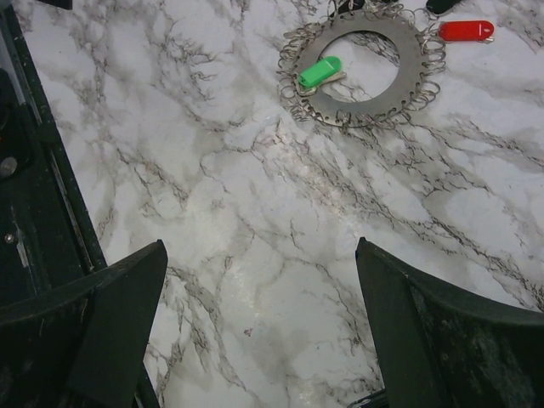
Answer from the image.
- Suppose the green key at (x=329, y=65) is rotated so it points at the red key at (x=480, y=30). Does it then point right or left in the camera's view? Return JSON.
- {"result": "right"}
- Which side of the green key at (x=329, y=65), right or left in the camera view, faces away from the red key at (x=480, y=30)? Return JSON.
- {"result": "left"}
